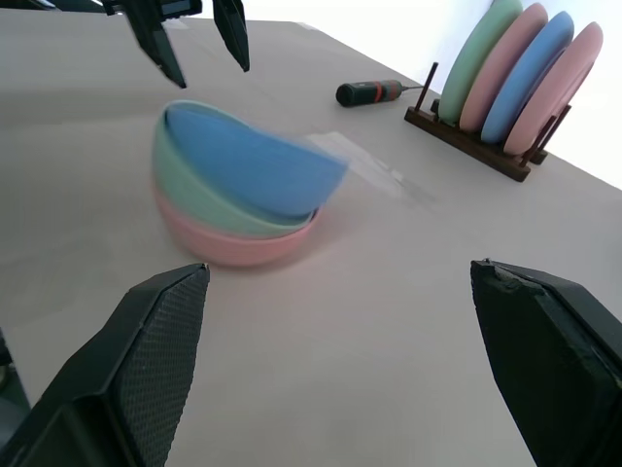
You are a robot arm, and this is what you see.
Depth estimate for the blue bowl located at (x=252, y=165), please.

From the viewpoint of this photo, the blue bowl located at (x=252, y=165) is 24.8 centimeters away.

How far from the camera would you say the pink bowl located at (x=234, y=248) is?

The distance from the camera to the pink bowl located at (x=234, y=248) is 27.9 centimeters.

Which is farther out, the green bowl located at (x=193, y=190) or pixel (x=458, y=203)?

Of the pair the green bowl located at (x=193, y=190) and pixel (x=458, y=203), the one farther out is pixel (x=458, y=203).

